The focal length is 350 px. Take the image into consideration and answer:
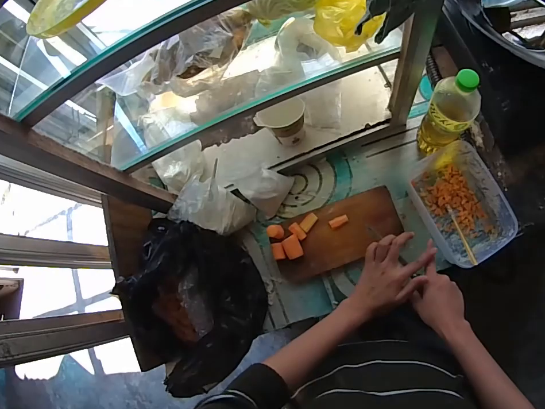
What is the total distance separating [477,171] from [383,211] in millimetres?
187

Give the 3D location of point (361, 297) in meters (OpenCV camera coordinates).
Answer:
(0.124, 0.133, 0.480)

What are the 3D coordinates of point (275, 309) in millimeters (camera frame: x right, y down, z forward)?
(2, 193, 631)

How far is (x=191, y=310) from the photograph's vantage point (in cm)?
52.8

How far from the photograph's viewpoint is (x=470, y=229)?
56.9cm

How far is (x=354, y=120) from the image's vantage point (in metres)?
0.629

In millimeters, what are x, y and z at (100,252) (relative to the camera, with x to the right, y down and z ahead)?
(-306, 83, 568)

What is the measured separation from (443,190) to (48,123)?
0.768m

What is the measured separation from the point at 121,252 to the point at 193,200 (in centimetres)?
19.3

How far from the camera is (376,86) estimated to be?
24.59 inches

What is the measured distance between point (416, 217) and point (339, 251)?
15.5 centimetres

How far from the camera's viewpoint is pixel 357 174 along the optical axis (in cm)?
64.2

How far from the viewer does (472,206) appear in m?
0.574

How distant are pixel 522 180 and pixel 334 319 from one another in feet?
1.488

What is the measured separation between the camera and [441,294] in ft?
1.477

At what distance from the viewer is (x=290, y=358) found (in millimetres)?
401

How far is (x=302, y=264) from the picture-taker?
0.617 m
